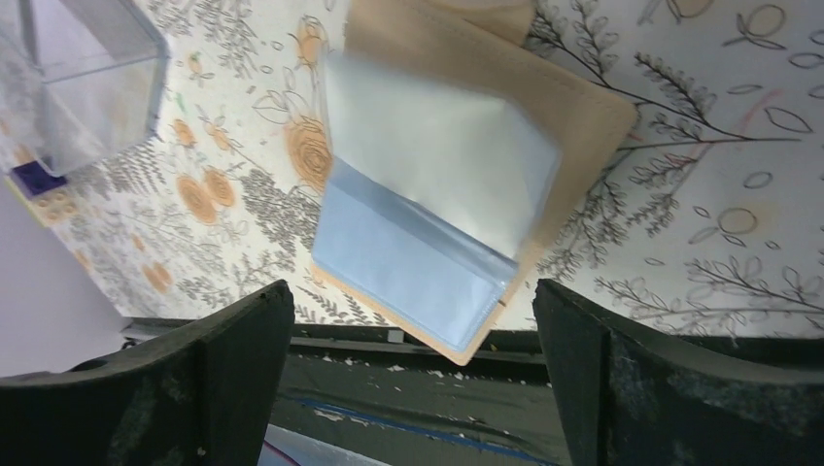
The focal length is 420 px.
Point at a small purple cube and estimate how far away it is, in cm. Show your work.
Location: (35, 182)
Opposite edges: (32, 161), (43, 191)
Apparent size = sqrt((43 - 32)**2 + (191 - 161)**2) = 32 px
Real size ~ 3.2 cm
Depth = focal length * real size / apparent size = 420 * 3.2 / 32 = 42.0 cm
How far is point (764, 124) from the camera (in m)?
0.110
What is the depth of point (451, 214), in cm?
17.6
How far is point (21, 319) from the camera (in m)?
0.636
